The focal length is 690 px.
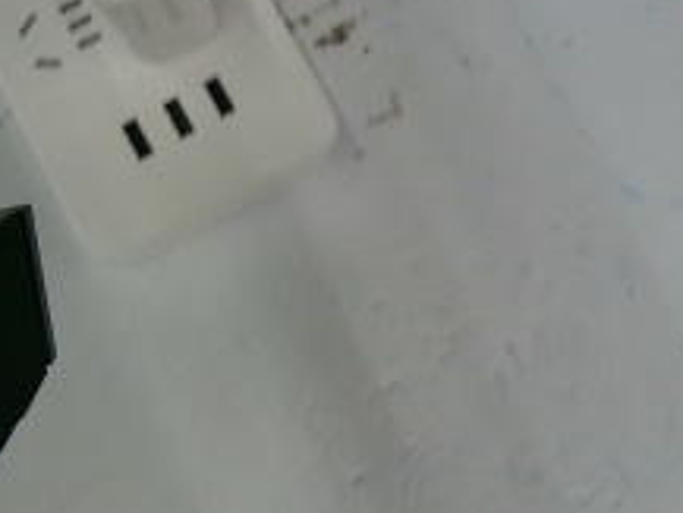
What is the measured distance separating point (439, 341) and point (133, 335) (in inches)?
4.03

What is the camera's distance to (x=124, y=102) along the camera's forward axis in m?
0.201

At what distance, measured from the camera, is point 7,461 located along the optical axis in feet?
0.710

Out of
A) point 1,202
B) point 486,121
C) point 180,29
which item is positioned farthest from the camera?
point 486,121

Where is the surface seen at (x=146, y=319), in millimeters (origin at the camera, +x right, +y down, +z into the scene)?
(-65, 21, 225)

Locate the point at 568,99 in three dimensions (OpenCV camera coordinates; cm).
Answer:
(8.1, -5.7, 24.8)

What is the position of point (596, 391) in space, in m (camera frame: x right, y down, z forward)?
(0.087, 0.046, 0.242)

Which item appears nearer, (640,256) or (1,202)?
(1,202)

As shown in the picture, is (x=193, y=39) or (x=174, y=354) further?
(x=174, y=354)

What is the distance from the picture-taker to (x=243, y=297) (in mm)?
229

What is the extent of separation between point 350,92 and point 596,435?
145 millimetres

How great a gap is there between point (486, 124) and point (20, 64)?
0.508 ft

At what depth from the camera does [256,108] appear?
0.675 feet

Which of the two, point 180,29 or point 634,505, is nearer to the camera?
point 180,29

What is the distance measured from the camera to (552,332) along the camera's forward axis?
0.792 feet

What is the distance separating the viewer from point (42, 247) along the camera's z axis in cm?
22.2

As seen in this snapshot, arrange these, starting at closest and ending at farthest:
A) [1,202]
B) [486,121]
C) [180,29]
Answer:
[180,29]
[1,202]
[486,121]

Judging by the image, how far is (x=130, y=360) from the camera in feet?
0.733

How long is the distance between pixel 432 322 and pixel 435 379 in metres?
0.019

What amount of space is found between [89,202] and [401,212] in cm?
10.3

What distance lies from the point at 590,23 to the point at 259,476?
0.198 m

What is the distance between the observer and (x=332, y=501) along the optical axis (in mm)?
228

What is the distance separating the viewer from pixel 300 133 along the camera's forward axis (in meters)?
0.207
